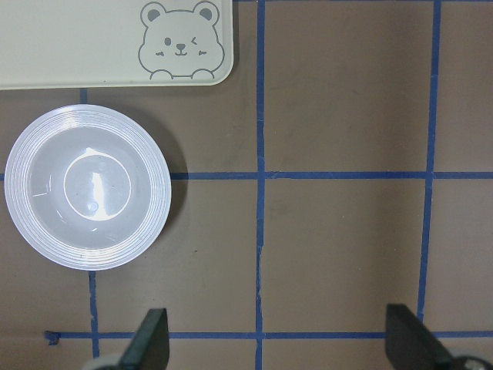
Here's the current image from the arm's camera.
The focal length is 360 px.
### In which direction and by how much should the end effector translate sideways to align with the white round plate at (88, 181)?
left 23.6 centimetres

### Is the gripper going to be short of the white round plate at (88, 181) even after moving 10 centimetres in the direction it points? Write 1 for yes and 0 for no.
1

### Which vertical adjustment, up or down in the camera picture, aims the jaws straight at the white round plate at (88, 181)?
up

